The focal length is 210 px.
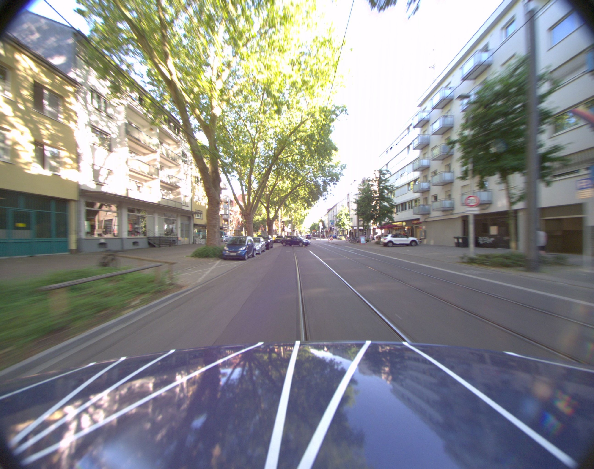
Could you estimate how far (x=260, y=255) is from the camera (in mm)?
16672

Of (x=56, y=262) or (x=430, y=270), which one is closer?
(x=430, y=270)

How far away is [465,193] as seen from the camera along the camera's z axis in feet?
58.5

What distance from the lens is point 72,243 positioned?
15142 millimetres

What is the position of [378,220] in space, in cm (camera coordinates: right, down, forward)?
(1093, -226, 2851)

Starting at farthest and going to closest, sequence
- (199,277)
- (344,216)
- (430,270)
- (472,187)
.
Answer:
1. (344,216)
2. (472,187)
3. (430,270)
4. (199,277)

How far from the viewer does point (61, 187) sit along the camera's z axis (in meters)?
14.3

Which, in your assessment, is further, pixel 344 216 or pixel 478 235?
pixel 344 216

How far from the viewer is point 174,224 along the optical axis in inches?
1078

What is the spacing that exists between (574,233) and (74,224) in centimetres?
3478

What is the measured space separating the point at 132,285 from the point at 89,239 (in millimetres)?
15648

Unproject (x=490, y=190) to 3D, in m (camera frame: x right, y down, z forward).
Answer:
(15.45, -3.70, 16.75)

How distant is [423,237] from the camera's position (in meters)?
26.3

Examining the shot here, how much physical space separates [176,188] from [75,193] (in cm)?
1296

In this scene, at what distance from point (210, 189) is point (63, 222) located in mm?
11531

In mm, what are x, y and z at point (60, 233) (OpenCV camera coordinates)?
(-16692, -222, 14659)

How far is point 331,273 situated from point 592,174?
13591 millimetres

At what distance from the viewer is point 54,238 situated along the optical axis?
46.6 ft

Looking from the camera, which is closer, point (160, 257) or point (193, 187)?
point (160, 257)

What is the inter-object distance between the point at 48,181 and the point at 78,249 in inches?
192

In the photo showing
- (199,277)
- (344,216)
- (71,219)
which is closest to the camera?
(199,277)

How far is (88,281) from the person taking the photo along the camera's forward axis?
5.72 m

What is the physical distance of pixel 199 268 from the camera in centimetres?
1050
